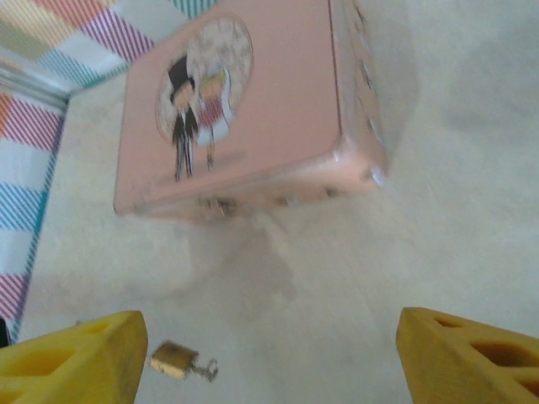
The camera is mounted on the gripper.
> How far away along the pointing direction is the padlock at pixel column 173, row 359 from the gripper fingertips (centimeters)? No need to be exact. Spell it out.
eight centimetres
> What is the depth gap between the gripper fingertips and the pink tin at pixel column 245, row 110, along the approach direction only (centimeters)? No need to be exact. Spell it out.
eighteen centimetres
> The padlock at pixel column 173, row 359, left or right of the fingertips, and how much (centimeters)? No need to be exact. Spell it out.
left: six centimetres
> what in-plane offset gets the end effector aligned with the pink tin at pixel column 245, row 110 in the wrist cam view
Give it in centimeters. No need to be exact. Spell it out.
left: two centimetres, up: three centimetres
